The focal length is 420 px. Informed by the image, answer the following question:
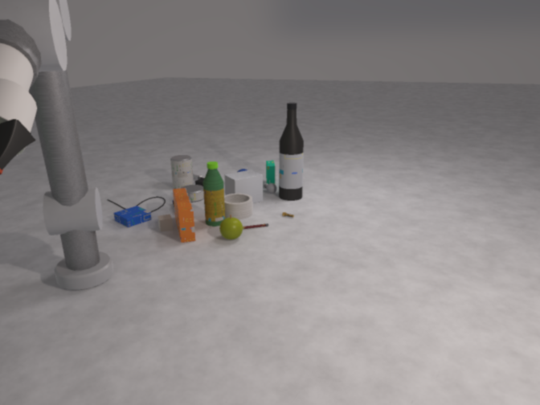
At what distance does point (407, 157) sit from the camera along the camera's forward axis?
6.112 feet

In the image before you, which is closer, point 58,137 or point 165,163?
point 58,137

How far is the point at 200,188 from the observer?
137.4cm

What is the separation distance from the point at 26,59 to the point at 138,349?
47.1cm

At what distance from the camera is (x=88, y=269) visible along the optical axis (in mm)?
870

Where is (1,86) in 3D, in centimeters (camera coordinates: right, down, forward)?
(-25.7, -11.1, 38.7)

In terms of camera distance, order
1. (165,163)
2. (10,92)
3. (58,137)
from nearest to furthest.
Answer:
(10,92)
(58,137)
(165,163)

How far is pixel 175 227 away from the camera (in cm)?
116.7

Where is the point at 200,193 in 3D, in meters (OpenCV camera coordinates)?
(-0.224, -0.029, 1.353)

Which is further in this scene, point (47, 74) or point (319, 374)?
point (47, 74)

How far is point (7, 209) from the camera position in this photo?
129.9cm

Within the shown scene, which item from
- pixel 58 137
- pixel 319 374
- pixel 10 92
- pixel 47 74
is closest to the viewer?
pixel 10 92

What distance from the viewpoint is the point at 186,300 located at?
0.826 metres

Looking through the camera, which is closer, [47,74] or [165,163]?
[47,74]

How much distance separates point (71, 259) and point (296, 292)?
47.3 cm

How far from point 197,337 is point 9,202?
1.012m

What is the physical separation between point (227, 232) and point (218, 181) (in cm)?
15.5

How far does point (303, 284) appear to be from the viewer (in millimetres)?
887

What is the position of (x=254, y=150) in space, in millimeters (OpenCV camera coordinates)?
(-76, -245, 2010)

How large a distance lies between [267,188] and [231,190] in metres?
0.151

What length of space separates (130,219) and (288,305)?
0.568 meters

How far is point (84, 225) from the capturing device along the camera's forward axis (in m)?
0.830

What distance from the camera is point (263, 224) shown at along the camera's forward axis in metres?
1.163
